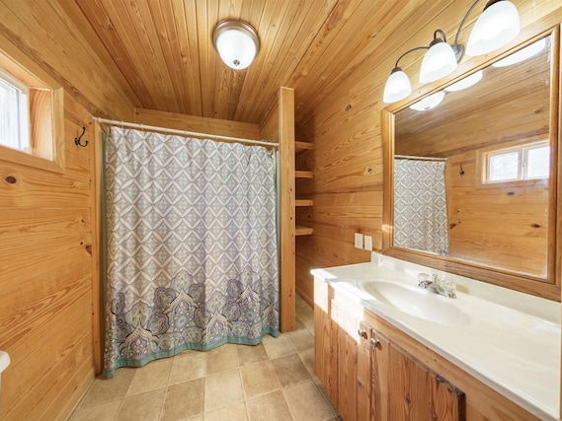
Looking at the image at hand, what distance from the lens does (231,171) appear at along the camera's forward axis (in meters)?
1.61

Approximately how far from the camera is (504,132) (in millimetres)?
865

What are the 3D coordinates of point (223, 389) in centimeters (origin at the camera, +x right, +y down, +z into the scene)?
(-37, 113, 120)

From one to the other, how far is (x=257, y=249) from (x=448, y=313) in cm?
120

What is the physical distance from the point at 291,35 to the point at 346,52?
402 mm

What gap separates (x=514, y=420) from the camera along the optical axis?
0.49 meters

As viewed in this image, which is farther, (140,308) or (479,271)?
(140,308)

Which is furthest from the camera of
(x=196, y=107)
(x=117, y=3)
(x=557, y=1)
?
(x=196, y=107)

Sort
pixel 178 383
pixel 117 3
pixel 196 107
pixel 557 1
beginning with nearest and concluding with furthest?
pixel 557 1
pixel 117 3
pixel 178 383
pixel 196 107

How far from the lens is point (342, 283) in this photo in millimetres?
1051

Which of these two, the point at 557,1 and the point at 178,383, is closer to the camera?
the point at 557,1

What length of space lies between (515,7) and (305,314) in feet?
7.55

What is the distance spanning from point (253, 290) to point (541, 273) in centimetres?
152

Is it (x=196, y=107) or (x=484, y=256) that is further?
(x=196, y=107)

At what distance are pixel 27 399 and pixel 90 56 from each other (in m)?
1.93

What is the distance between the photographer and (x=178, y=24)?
3.73 feet

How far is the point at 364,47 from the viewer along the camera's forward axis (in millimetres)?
1354

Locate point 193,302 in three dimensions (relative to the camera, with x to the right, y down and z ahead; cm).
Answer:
(-71, 73, 149)

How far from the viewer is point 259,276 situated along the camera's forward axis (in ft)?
5.48

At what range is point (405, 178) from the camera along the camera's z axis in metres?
1.27

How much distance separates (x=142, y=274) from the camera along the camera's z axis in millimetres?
1330

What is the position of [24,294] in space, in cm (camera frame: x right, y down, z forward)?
(-113, 37, 77)

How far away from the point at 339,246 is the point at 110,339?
1.82m
